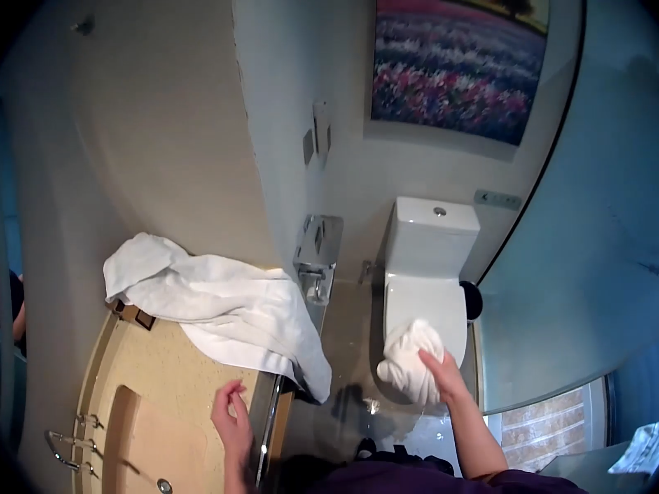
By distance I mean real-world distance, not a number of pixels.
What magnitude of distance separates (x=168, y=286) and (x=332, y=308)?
0.99 meters

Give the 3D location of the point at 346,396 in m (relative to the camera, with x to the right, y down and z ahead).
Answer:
(0.078, 0.776, 1.150)

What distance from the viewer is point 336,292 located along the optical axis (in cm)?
145.8

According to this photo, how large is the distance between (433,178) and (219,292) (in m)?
0.89

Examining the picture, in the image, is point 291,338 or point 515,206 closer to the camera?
point 291,338

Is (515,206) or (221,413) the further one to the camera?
(515,206)

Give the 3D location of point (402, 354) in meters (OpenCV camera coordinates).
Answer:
(0.132, 0.197, 0.420)

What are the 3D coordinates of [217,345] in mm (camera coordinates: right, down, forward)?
(-284, 245, 558)

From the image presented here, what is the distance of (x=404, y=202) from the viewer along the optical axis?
3.240 ft

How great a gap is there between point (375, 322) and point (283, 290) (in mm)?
929

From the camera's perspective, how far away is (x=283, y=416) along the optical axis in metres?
0.84

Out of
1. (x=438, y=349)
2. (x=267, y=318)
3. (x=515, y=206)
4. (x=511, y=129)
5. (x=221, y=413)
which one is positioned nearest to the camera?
(x=221, y=413)

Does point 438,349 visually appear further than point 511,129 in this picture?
No

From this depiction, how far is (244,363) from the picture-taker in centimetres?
53.2

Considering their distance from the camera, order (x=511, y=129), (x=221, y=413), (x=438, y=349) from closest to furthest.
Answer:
1. (x=221, y=413)
2. (x=438, y=349)
3. (x=511, y=129)

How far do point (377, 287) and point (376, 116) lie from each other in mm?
1034

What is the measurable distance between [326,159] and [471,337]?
51.18 inches

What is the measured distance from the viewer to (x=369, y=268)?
4.800 feet

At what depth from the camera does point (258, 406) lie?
535 millimetres

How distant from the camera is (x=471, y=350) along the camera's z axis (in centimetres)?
123.5

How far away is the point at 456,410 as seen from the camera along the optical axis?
12.91 inches

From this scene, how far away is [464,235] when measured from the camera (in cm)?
96.0

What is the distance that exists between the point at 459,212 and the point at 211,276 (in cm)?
94.2
